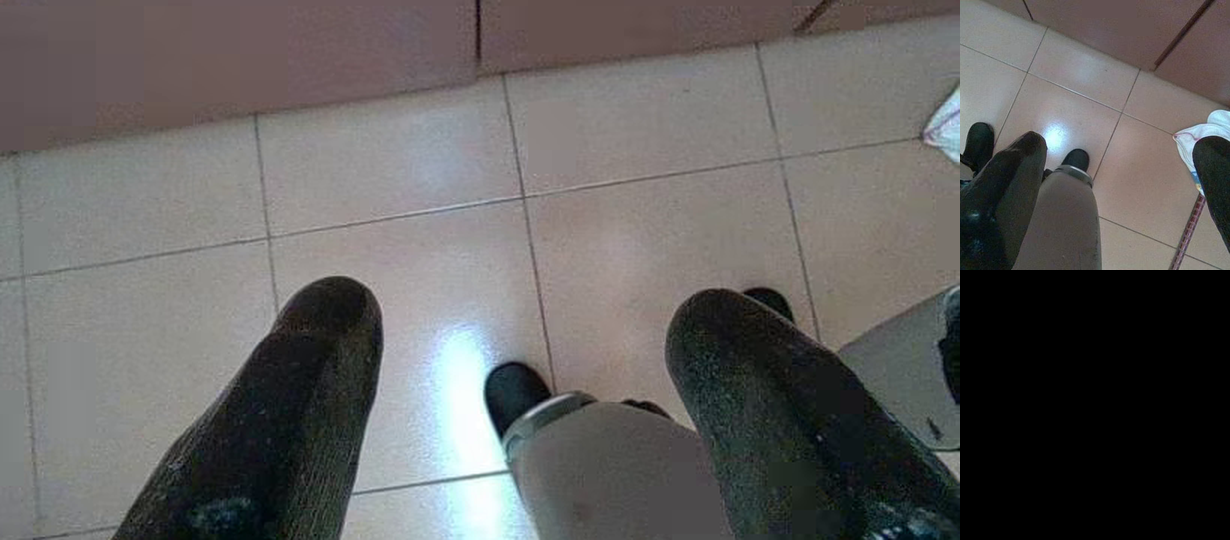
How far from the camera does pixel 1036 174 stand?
0.086 m

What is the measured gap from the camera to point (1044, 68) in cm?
65.6

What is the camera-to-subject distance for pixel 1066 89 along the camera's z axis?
2.147 feet

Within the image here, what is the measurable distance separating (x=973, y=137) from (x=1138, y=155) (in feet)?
1.518

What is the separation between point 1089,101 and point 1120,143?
14.8cm

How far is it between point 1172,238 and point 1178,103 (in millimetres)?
386

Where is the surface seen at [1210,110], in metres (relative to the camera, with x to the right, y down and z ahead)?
(0.338, -0.072, 0.651)

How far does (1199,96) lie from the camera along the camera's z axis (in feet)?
2.129

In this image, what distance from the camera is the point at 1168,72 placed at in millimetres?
572

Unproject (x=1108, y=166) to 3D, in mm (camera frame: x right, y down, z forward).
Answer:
(37, 89, 651)

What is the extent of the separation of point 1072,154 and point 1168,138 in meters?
0.280

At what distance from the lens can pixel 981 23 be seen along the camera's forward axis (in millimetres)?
645

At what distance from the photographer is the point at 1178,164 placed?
0.651 meters

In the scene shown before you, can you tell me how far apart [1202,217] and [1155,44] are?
500 millimetres

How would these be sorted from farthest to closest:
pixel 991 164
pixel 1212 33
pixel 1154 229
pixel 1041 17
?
pixel 1154 229, pixel 1041 17, pixel 1212 33, pixel 991 164

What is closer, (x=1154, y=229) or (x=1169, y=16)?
(x=1169, y=16)

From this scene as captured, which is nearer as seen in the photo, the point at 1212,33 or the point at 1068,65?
the point at 1212,33

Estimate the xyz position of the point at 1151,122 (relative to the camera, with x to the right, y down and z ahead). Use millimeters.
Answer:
(163, -36, 652)

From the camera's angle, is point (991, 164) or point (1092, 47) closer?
point (991, 164)

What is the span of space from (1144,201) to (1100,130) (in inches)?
9.33

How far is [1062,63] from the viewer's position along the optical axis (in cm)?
65.5

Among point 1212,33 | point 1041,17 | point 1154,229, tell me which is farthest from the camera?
point 1154,229

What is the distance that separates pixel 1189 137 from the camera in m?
0.641
